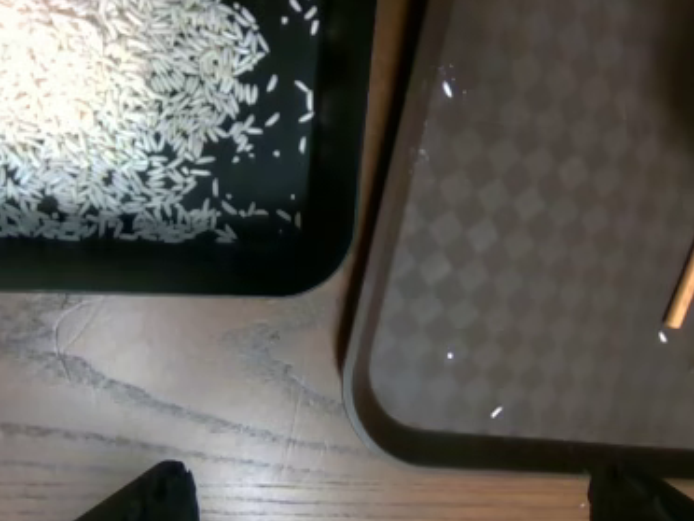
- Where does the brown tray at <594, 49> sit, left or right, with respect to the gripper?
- Right, judging by the image.
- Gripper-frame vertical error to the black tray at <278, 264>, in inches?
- Move the gripper 0.9 inches down.
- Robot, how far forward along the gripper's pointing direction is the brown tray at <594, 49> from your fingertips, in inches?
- 7.8 inches more.
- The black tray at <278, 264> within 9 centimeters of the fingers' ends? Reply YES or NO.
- NO
